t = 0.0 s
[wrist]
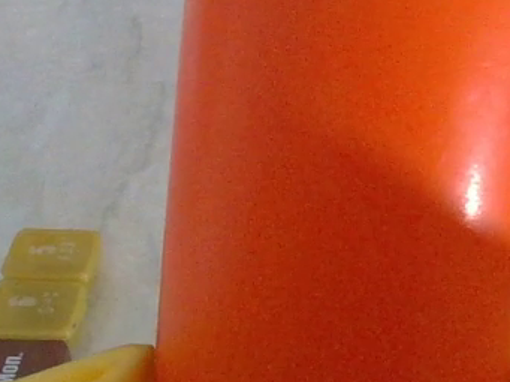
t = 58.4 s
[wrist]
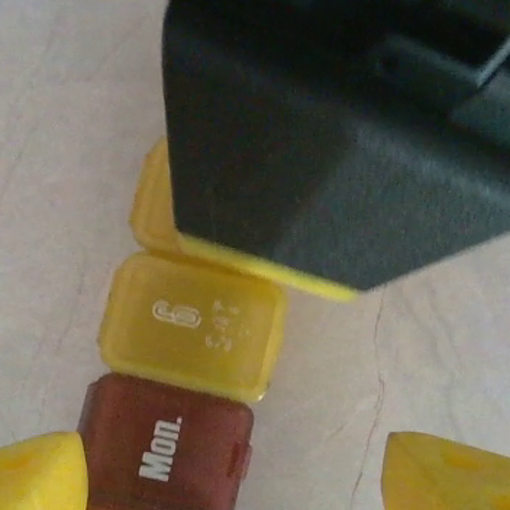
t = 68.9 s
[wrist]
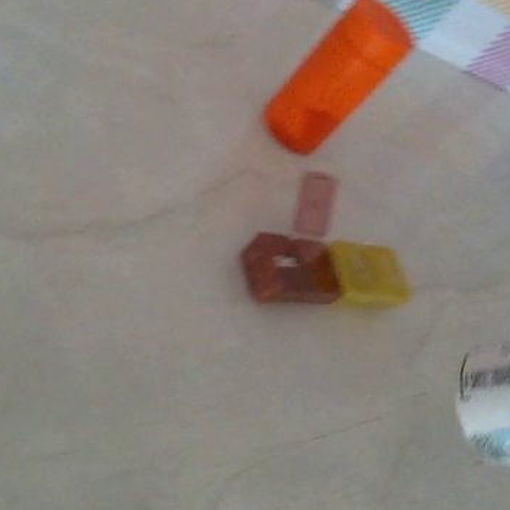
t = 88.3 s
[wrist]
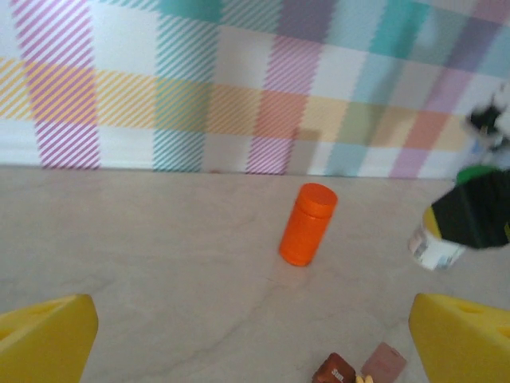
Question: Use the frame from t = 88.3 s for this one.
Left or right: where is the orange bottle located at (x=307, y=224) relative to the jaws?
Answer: right

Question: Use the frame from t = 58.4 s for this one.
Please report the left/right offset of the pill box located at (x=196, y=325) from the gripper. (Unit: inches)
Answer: left: 0.3

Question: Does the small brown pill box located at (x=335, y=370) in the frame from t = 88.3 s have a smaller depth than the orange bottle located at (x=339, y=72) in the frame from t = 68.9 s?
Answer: Yes

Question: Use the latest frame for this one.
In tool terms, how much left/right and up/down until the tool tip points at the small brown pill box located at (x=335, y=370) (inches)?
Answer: right: 3.2, down: 8.5

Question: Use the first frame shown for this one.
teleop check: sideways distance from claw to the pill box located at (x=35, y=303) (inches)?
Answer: left: 5.0

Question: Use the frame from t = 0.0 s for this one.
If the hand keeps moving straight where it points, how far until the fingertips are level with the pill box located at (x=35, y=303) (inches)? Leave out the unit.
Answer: 5.3

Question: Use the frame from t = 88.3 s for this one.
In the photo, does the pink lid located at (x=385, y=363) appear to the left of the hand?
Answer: No

